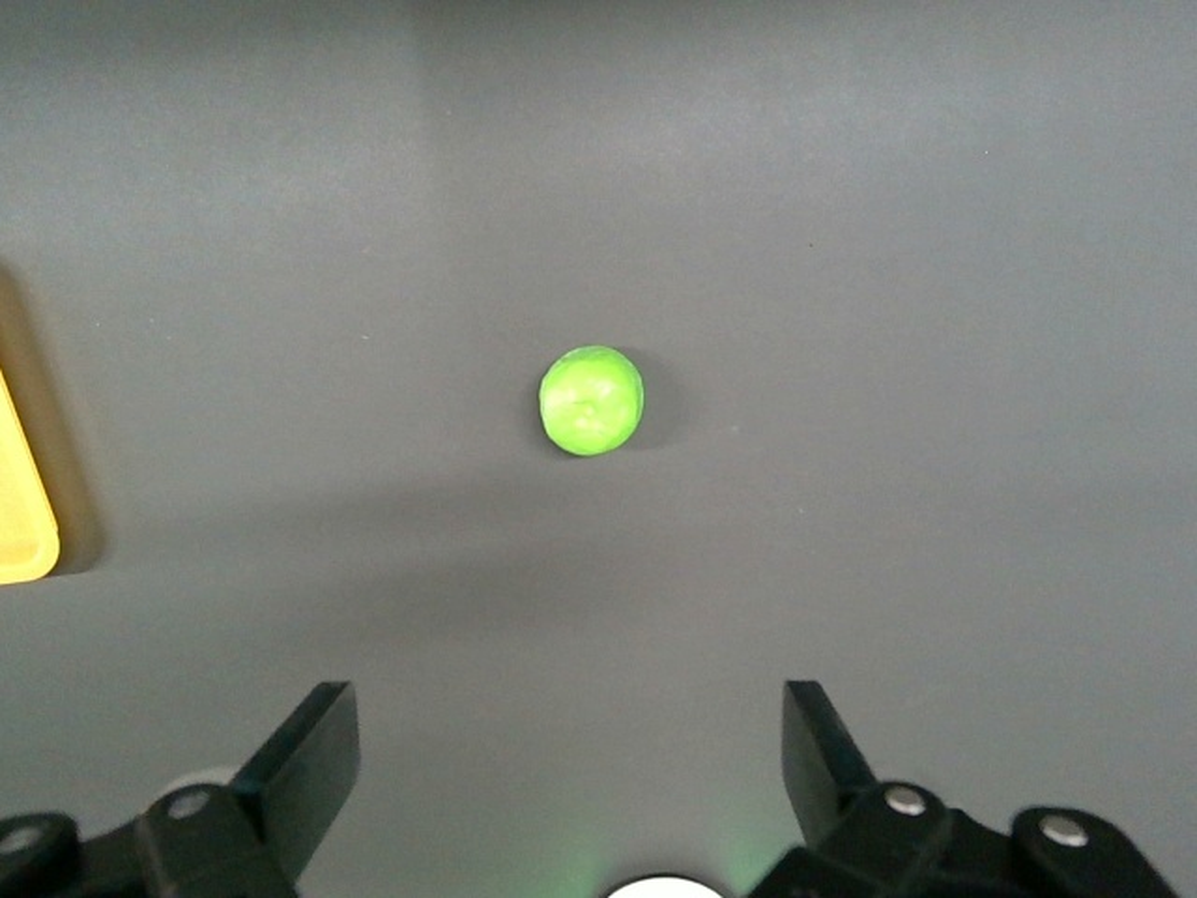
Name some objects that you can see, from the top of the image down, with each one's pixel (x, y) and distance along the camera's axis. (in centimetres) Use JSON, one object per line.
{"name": "green ball", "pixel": [590, 399], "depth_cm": 48.5}
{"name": "yellow plastic tray", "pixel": [28, 535], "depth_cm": 59.1}

